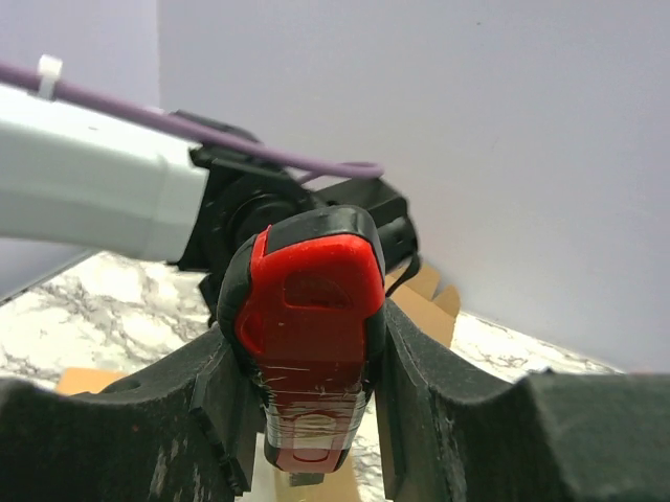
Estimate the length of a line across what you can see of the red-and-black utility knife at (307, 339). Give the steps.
Actual size ≈ 3.7 cm
Edges: (230, 342), (384, 338)
Size in pixels = √((384 - 230)² + (342 - 338)²) = 154 px
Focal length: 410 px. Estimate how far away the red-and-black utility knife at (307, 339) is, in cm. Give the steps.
Distance = focal length × actual size / size in pixels = 410 × 3.7 / 154 = 9.9 cm
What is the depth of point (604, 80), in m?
0.605
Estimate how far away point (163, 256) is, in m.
0.184
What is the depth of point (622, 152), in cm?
63.7
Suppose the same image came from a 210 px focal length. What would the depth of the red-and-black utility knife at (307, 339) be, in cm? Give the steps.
Distance = focal length × actual size / size in pixels = 210 × 3.7 / 154 = 5.0 cm
